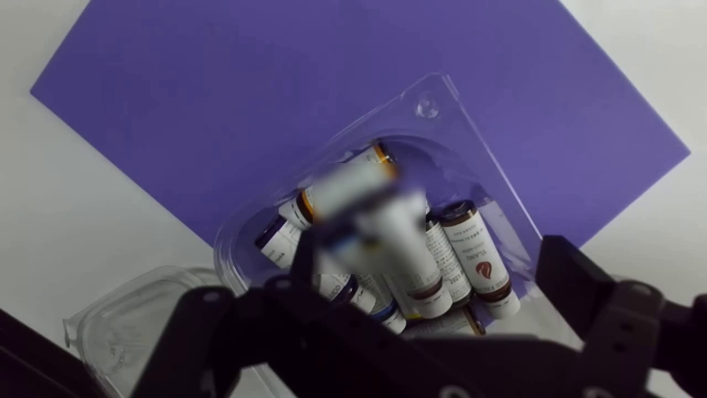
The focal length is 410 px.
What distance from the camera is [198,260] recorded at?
0.285 meters

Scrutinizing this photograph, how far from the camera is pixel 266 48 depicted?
247 mm

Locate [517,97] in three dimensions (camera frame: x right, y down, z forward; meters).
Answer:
(0.099, -0.063, 0.247)

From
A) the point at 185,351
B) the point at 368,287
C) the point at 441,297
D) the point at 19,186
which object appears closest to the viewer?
the point at 185,351

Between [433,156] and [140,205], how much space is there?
199mm

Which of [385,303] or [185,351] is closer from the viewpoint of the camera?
[185,351]

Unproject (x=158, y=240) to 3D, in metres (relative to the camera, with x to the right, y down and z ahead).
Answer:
(-0.137, 0.028, 0.283)

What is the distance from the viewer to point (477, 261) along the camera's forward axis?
250 mm

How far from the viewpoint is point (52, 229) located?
28.4 centimetres

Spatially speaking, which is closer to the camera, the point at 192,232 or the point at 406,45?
the point at 406,45

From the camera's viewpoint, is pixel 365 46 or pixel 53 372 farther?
pixel 53 372

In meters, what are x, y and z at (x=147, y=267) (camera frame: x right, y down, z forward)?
(-0.148, 0.047, 0.288)

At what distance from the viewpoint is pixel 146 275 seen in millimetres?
288

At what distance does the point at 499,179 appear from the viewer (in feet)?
0.655

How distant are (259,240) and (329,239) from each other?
4.5cm

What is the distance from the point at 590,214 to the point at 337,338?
23.8cm

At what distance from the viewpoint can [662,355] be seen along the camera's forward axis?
11.5cm

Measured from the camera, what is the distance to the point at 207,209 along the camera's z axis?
0.274 metres

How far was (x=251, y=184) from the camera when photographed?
10.60 inches

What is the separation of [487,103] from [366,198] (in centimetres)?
9.5

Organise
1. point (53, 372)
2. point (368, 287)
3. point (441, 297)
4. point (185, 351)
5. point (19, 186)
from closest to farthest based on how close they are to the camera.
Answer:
1. point (185, 351)
2. point (441, 297)
3. point (368, 287)
4. point (19, 186)
5. point (53, 372)

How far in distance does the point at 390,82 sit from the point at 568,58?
0.106 metres

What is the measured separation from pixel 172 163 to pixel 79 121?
0.064 meters
